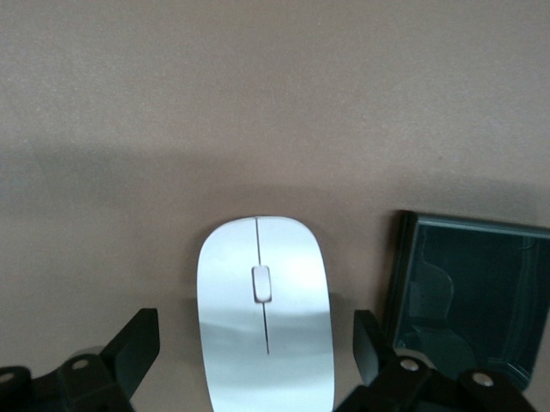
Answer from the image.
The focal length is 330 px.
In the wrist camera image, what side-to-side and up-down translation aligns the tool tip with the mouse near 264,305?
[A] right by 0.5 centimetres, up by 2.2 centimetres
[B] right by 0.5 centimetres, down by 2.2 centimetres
A

